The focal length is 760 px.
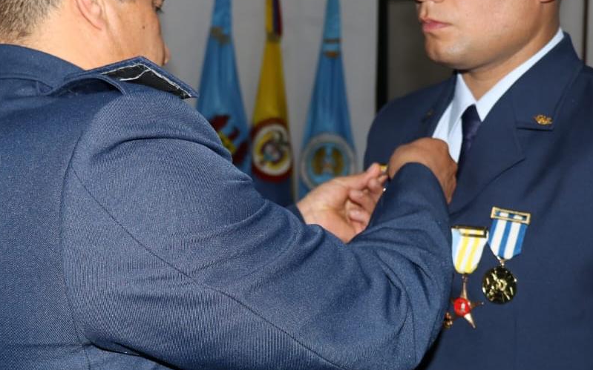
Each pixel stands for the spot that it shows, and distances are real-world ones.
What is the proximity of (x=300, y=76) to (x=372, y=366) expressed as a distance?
464 centimetres

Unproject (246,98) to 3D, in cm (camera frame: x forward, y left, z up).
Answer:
(534, 36, 61)

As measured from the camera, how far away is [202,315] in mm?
839

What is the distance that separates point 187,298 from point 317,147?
449 cm

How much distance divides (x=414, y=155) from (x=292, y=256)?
429 millimetres

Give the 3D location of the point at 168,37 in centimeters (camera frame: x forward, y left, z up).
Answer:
(510, 87, 100)

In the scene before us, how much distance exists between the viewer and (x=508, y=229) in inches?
51.2

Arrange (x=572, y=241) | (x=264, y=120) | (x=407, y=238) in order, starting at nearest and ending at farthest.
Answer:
(x=407, y=238) → (x=572, y=241) → (x=264, y=120)

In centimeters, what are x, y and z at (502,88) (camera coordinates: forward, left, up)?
(146, -40, 19)

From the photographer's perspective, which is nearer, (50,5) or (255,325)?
(255,325)

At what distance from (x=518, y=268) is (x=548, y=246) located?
0.20 feet

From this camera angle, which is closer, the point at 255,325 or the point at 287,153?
the point at 255,325

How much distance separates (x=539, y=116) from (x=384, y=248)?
20.9 inches

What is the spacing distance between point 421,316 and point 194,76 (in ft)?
14.6

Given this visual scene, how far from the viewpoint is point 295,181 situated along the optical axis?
547 cm

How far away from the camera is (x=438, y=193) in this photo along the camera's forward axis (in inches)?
43.9

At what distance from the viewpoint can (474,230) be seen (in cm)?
133

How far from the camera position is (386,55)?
5552mm

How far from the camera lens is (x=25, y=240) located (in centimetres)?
85

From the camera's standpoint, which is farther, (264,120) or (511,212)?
(264,120)

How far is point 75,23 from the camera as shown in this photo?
1040mm

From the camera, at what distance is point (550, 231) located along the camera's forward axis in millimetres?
1255

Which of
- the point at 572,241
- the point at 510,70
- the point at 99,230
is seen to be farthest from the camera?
the point at 510,70
